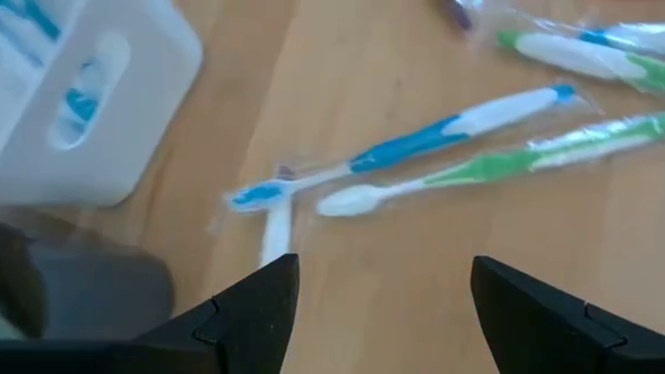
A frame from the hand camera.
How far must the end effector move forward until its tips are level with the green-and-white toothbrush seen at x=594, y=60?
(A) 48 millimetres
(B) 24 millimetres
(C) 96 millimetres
C
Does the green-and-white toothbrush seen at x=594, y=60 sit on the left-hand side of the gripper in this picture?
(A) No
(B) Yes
A
